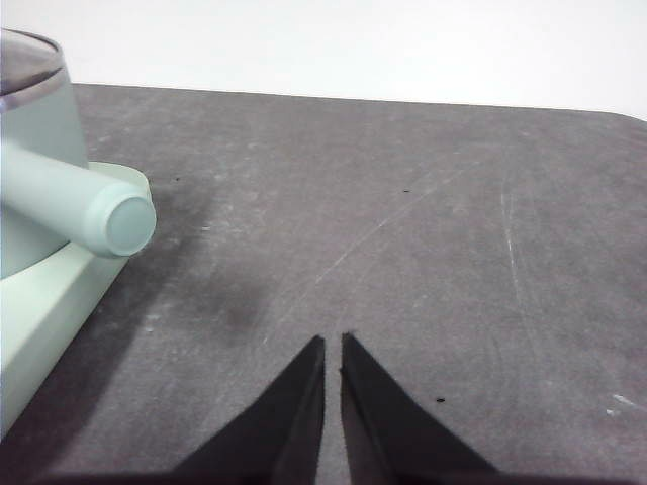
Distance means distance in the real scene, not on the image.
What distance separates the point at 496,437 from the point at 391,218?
0.212 m

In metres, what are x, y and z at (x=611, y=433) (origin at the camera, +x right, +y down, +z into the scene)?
(0.144, 0.100, 0.235)

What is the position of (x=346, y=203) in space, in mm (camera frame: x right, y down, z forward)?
(13, -35, 422)

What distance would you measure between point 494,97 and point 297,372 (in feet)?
2.219

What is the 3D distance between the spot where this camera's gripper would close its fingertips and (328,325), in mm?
169

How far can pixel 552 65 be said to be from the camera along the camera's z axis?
25.65 inches

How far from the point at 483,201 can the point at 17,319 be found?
376mm

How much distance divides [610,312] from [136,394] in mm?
303

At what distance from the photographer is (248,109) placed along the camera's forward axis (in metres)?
0.625

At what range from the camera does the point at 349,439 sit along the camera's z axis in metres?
0.110

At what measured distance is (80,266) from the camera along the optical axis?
0.794 feet

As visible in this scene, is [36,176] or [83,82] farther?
[83,82]

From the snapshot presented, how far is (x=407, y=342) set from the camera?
0.282 metres

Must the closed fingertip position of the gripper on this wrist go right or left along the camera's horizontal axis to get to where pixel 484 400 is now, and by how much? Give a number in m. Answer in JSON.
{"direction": "right", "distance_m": 0.082}

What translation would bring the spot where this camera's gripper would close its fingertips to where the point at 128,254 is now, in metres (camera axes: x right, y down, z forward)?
(-0.083, -0.024, 0.061)

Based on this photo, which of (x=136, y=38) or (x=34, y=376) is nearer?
(x=34, y=376)

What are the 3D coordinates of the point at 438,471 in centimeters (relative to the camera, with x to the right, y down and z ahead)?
(1.5, 3.3, 6.6)

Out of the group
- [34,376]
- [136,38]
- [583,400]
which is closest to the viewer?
[34,376]

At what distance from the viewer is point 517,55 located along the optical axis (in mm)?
646

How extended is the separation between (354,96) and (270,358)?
512mm

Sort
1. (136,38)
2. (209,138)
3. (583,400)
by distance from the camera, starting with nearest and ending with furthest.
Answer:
(583,400)
(209,138)
(136,38)

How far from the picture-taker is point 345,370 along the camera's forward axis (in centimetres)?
10.3

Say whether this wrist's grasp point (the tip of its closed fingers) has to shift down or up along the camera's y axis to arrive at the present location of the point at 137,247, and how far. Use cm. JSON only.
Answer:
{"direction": "up", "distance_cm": 2.7}

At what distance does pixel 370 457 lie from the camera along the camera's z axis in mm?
83

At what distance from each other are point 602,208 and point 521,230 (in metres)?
0.105

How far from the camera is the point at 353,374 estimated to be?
98 mm

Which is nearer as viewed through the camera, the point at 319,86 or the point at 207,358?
the point at 207,358
